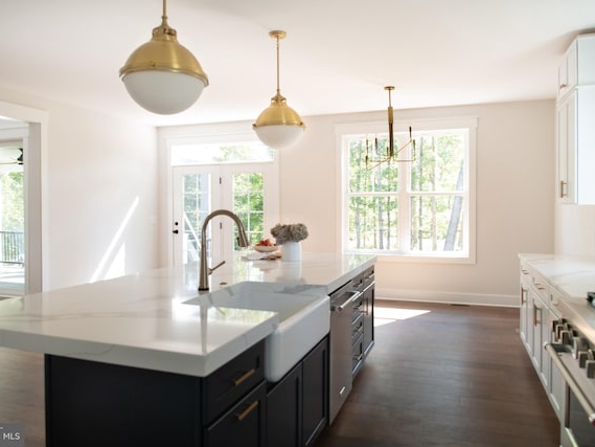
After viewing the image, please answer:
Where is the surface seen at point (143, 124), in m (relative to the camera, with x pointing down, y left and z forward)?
(-1.53, 2.37, 7.05)

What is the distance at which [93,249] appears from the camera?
6089mm

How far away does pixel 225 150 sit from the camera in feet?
23.6

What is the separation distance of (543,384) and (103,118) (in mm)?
5814

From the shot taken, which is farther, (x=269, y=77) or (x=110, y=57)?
(x=269, y=77)

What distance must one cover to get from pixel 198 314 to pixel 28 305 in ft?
2.38

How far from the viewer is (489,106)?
5.88 meters

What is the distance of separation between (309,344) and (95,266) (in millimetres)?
4960

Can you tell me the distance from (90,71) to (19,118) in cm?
125

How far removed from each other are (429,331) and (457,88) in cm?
265

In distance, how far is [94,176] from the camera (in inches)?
238

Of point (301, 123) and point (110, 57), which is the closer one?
point (301, 123)

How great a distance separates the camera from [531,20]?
330cm

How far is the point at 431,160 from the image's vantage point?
6240 millimetres

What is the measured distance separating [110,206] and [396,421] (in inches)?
198

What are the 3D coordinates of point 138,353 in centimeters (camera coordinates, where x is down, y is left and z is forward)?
(35, 43, 125)

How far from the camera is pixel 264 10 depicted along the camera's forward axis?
3101 millimetres

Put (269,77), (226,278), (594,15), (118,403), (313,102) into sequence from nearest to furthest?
1. (118,403)
2. (226,278)
3. (594,15)
4. (269,77)
5. (313,102)

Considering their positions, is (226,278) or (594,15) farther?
(594,15)

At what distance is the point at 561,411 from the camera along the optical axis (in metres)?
2.38

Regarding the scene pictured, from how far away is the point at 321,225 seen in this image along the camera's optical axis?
660 cm

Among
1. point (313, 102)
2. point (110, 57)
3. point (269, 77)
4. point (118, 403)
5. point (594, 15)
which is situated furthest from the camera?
point (313, 102)

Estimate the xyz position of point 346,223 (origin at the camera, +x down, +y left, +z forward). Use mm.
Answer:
(0, -695, 6573)
